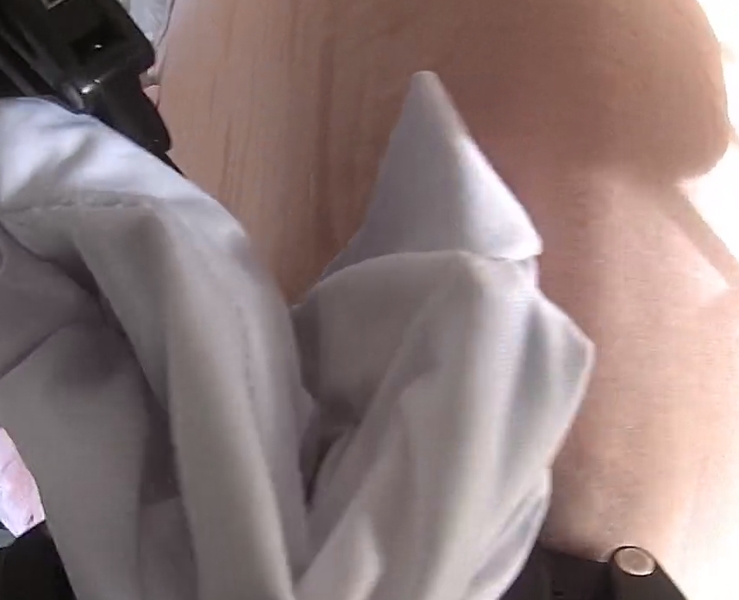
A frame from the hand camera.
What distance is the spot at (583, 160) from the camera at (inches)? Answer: Around 3.9 in.
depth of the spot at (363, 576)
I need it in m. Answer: Around 0.063 m.
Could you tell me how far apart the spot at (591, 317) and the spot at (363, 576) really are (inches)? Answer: Around 2.5 in.
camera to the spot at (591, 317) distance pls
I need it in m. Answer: Around 0.096 m.
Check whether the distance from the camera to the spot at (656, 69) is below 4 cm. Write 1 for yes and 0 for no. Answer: 0
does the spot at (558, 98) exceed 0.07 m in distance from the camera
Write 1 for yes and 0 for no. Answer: 1
